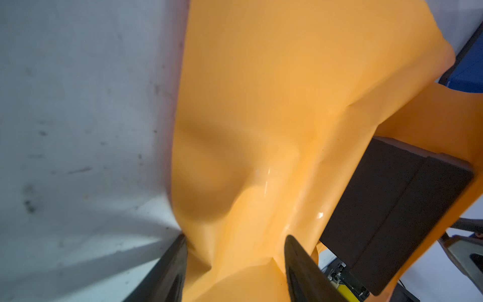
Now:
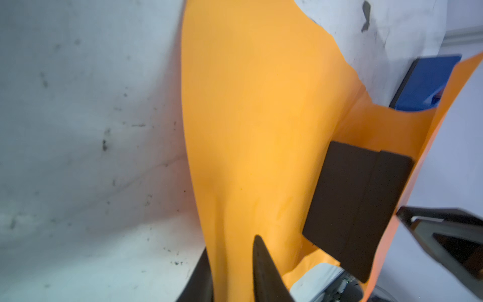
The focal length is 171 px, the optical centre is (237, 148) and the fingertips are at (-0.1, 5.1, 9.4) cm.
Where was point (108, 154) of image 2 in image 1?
[37, 215]
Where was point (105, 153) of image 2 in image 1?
[33, 215]
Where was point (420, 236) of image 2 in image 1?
[454, 256]
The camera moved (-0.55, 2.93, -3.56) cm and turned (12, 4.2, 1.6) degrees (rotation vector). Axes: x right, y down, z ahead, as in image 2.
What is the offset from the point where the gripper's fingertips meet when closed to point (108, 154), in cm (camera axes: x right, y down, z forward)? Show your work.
Match in image 1: (37, 215)
Lens distortion: small
Without the rotation = (37, 215) rotated by (-12, -4.2, -1.6) degrees = (-22, 279)
Disparity in x = -22 - 108 = -130 px
Pixels from centre = -22 - 237 = -259 px
Depth = (focal length * move right - pixels from centre * move ahead) / disparity = (171 * (-0.55) - (-259) * (-3.56)) / (-130) = (-94.05 - 922.04) / (-130) = -1016.09 / (-130) = 7.8 cm
Right of the camera = (x - centre x) * depth / focal length = (108 - 237) * 7.8 / 171 = -5.9 cm
Down from the camera = (y - centre y) * depth / focal length = (154 - 148) * 7.8 / 171 = 0.3 cm
From the fingertips = (right, down, depth) - fingertips = (-5.9, 0.3, 7.8) - (-0.1, 5.1, 9.4) = (-5.8, -4.8, -1.6) cm
Between the fingers? no
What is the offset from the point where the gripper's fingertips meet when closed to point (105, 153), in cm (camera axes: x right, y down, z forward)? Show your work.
Match in image 1: (33, 215)
Lens distortion: small
Without the rotation = (33, 215) rotated by (-12, -4.2, -1.6) degrees = (-28, 279)
Disparity in x = -28 - 105 = -133 px
Pixels from centre = -28 - 237 = -265 px
Depth = (focal length * move right - pixels from centre * move ahead) / disparity = (171 * (-0.55) - (-265) * (-3.56)) / (-133) = (-94.05 - 943.4) / (-133) = -1037.45 / (-133) = 7.8 cm
Right of the camera = (x - centre x) * depth / focal length = (105 - 237) * 7.8 / 171 = -6.0 cm
Down from the camera = (y - centre y) * depth / focal length = (153 - 148) * 7.8 / 171 = 0.2 cm
From the fingertips = (right, down, depth) - fingertips = (-6.0, 0.2, 7.8) - (-0.1, 5.1, 9.4) = (-5.9, -4.9, -1.6) cm
Between the fingers? no
